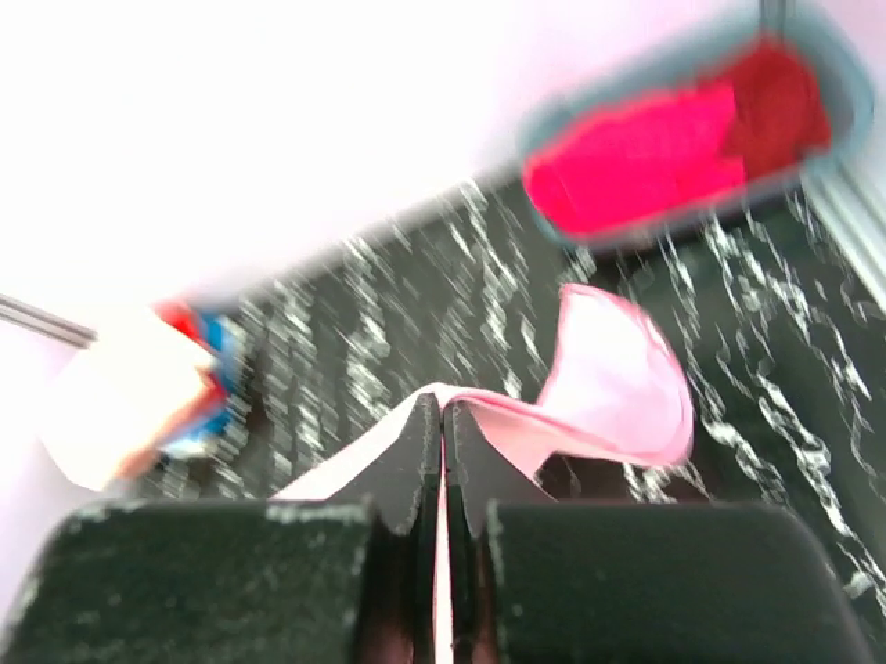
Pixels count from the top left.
Pulling the grey-blue plastic tub at pixel column 669, row 68 toward the side edge of the photo it's farthest from: left or right?
Answer:
left
Which way should I slide the crop box to centre the pink cloth at pixel column 631, row 162, right or left?
Answer:
right
